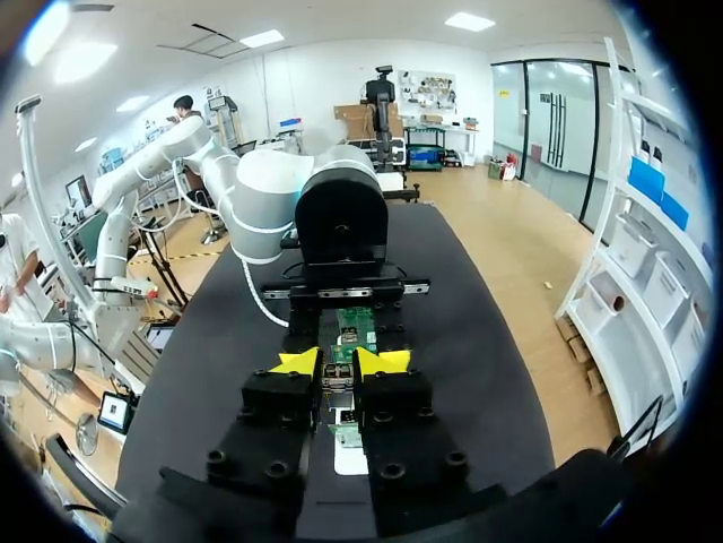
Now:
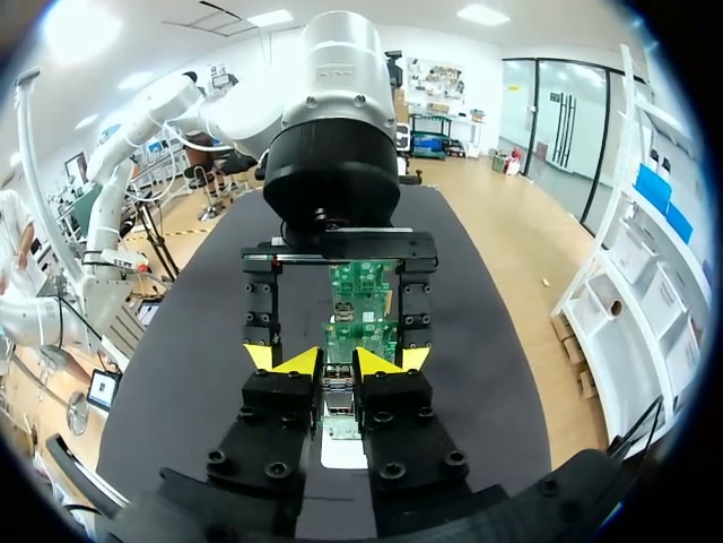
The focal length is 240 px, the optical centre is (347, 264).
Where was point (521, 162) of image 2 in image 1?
[516, 166]
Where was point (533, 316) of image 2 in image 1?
[537, 320]
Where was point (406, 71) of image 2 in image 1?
[397, 85]
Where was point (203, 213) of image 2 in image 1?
[206, 236]
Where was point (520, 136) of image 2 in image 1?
[513, 140]
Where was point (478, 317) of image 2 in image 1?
[476, 327]
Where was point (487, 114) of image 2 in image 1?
[480, 122]
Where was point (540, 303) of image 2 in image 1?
[543, 306]
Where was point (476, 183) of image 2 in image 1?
[473, 192]
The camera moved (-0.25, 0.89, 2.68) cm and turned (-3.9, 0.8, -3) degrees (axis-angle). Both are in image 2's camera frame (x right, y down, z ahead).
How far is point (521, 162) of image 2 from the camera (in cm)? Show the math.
Match in image 1: (516, 166)
Lens distortion: too large to triangulate
Depth ≈ 307.1 cm
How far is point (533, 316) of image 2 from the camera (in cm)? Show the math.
Match in image 1: (537, 320)
Lens distortion: too large to triangulate
Depth ≈ 111.0 cm
